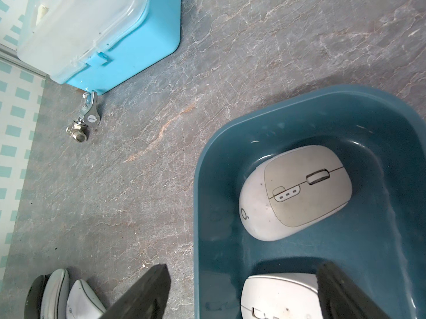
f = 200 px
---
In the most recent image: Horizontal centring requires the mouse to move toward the left.
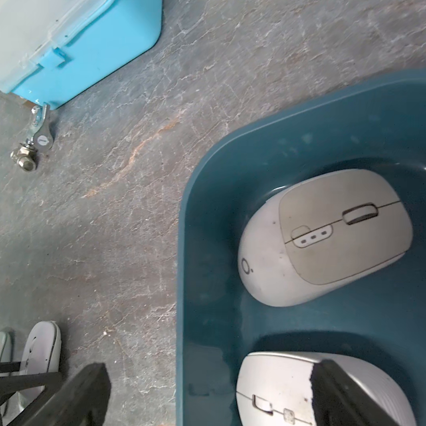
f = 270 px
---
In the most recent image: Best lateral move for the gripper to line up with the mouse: right.
